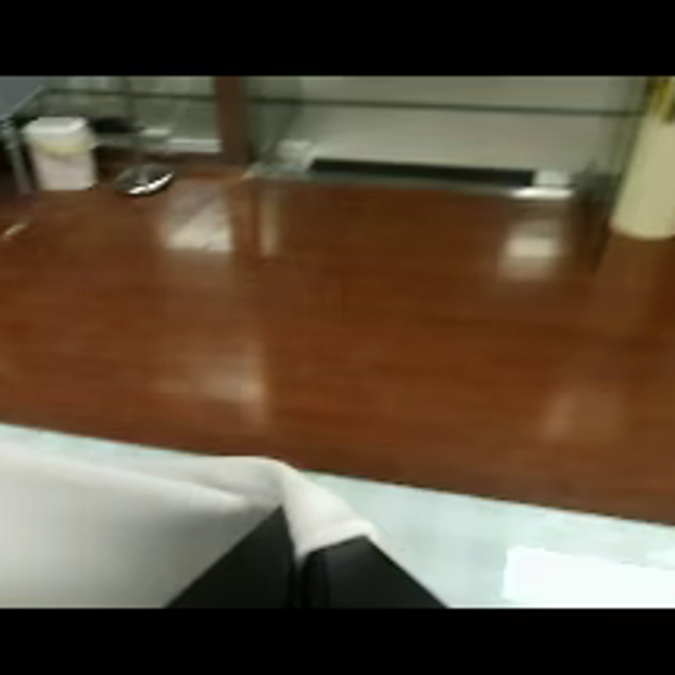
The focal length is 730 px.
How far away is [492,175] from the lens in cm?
156.6

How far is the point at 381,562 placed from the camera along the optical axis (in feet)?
0.49

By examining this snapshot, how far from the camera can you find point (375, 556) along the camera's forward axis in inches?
6.08

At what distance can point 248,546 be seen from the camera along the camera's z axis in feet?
0.51

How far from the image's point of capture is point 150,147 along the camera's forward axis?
68.30 inches

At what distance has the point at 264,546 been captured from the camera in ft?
0.52

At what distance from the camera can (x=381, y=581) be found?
140mm
